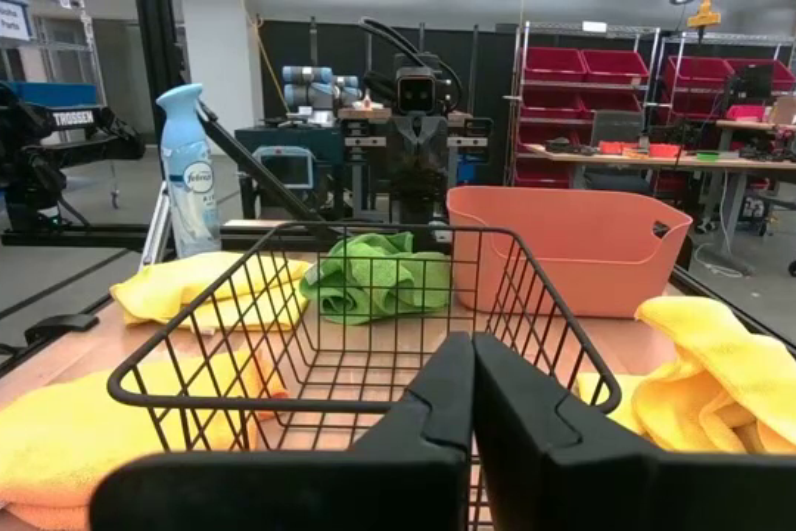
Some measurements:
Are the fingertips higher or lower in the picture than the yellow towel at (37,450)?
Higher.

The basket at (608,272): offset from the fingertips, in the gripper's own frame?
Right by 181 millimeters, down by 129 millimeters, forward by 384 millimeters.

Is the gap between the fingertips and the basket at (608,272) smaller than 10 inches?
No.

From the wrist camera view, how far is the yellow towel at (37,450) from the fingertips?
310 millimeters.

